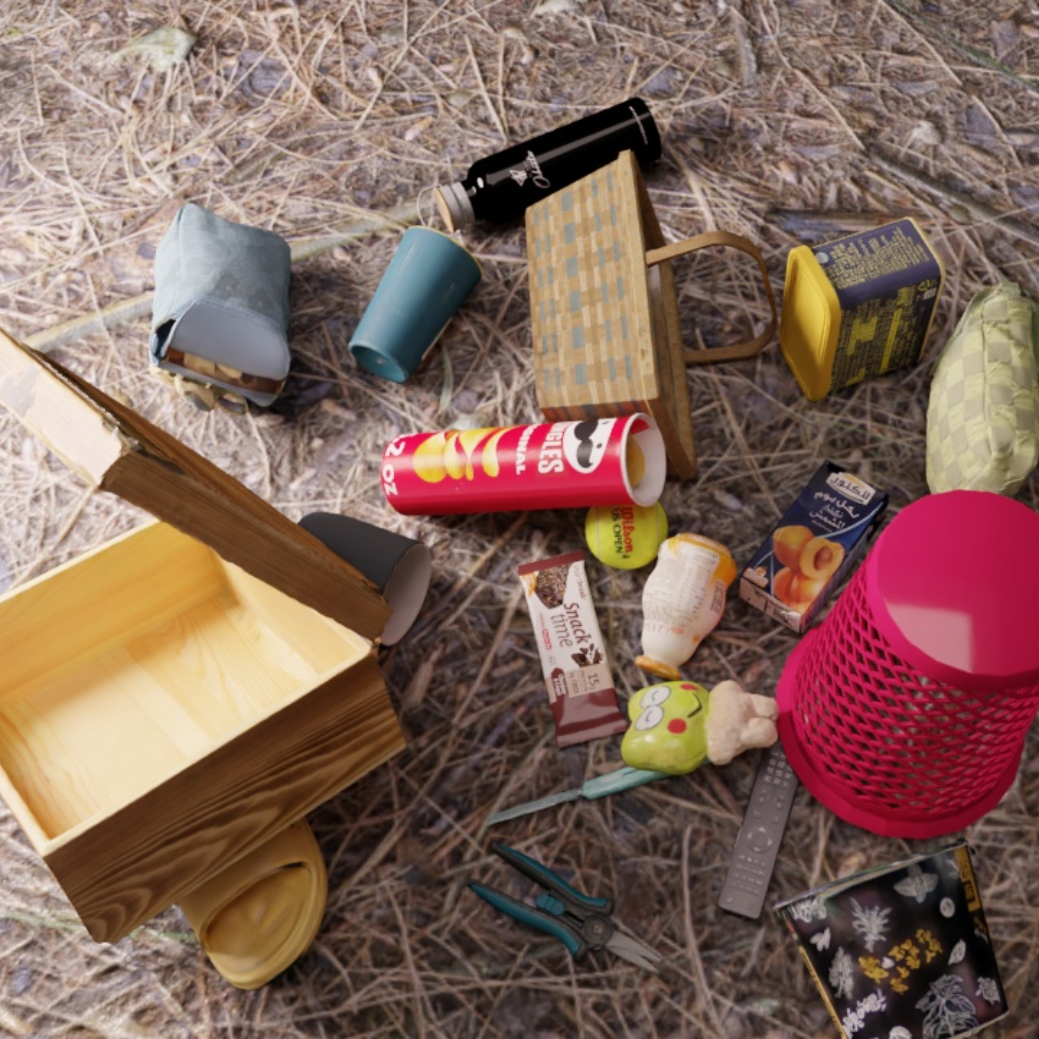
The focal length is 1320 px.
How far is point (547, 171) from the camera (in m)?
1.196
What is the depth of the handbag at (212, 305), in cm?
114.5
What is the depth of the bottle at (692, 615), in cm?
101.2
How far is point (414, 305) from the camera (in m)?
1.119
